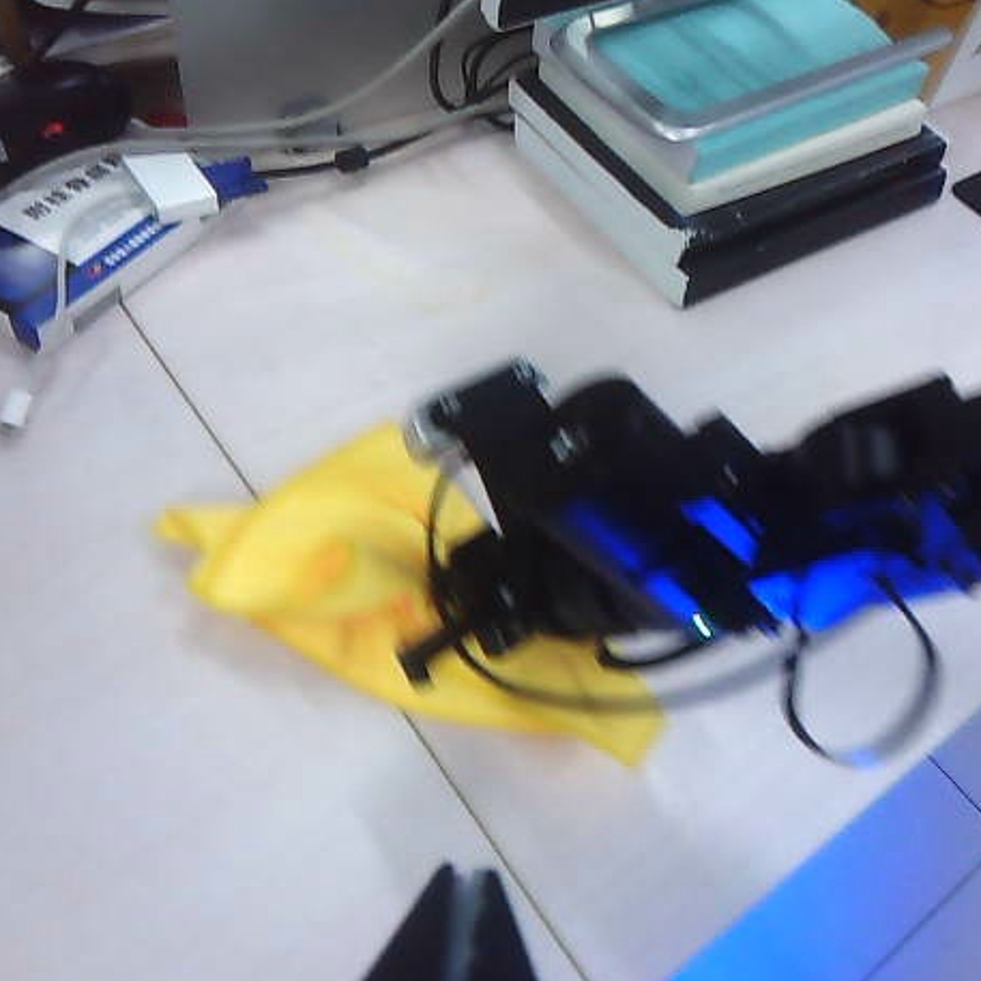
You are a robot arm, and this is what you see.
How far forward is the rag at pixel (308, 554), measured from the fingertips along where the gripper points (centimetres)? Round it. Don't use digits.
thirty-four centimetres
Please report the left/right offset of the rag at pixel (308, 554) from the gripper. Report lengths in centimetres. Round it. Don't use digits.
twelve centimetres left
